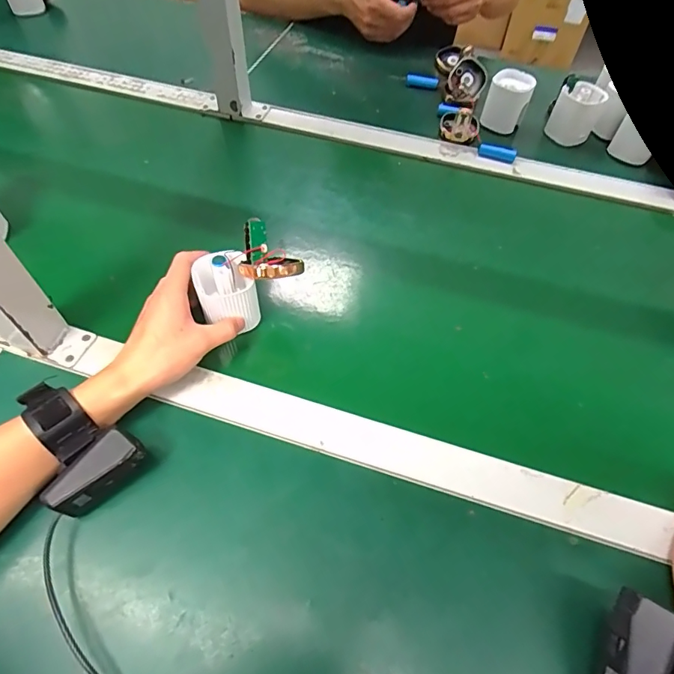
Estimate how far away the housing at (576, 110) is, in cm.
64.9
